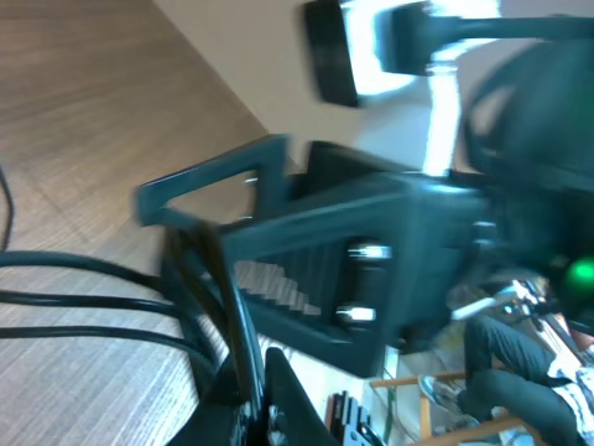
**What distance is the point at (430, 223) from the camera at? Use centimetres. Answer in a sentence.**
The camera is separated from the point at (430, 223) by 12.9 cm.

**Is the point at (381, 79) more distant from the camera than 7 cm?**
Yes.

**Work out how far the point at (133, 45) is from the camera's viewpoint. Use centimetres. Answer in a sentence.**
In camera coordinates, the point at (133, 45) has a depth of 58.0 cm.

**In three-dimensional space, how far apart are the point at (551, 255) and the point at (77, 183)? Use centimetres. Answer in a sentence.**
The direct distance between the point at (551, 255) and the point at (77, 183) works out to 39.2 cm.

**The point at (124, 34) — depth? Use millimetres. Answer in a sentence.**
The depth of the point at (124, 34) is 578 mm.

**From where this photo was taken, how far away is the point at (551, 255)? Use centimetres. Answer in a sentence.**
The camera sees the point at (551, 255) at a depth of 18.8 cm.

